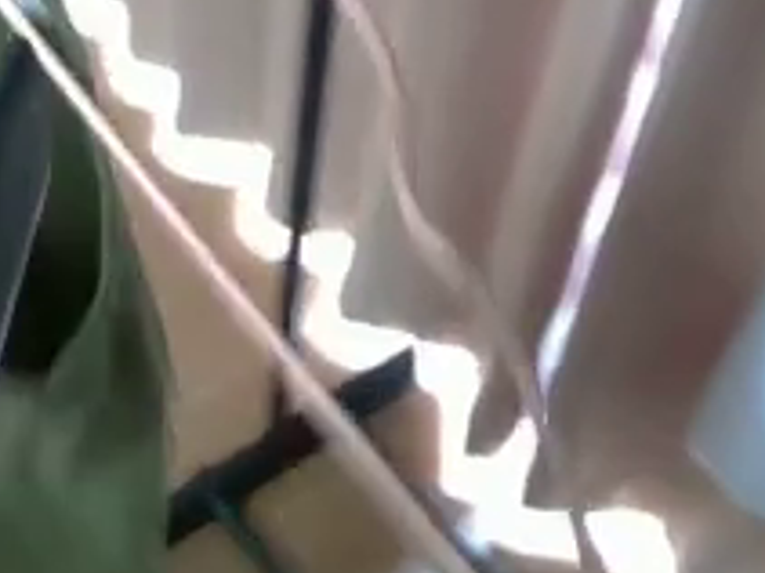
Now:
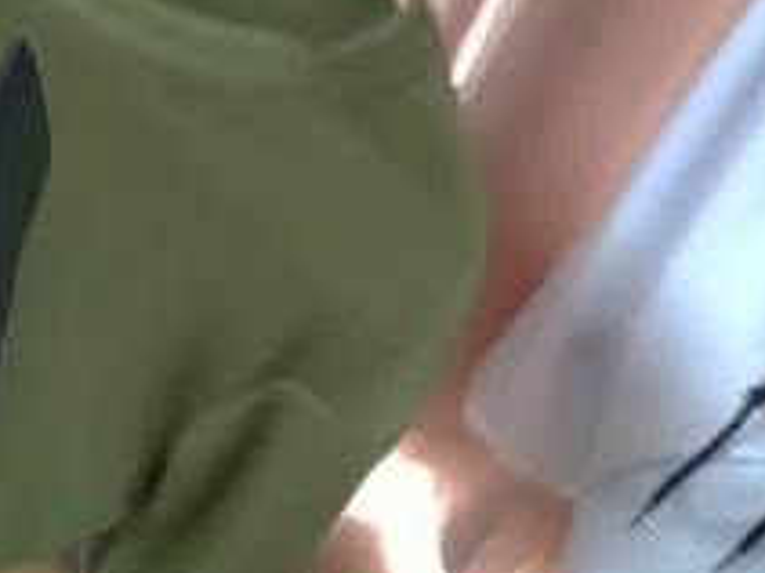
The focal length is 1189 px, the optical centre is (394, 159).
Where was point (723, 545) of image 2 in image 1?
out of view
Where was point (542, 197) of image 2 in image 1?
[737, 221]
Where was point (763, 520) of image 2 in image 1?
out of view
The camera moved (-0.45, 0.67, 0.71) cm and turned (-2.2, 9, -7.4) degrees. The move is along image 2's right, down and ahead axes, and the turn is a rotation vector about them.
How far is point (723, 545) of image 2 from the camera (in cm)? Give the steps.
Match in image 1: out of view, so can't triangulate
Depth by eye ≈ 48.1 cm
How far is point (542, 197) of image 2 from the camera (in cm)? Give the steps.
Match in image 1: (737, 221)
Lens distortion: small
With the camera's turn undone = (737, 221) rotated by (2.2, -9, 7.4) degrees = (535, 204)
Parallax in x = 535 - 542 = -7 px, too small to triangulate
Depth by eye ≈ 90.2 cm
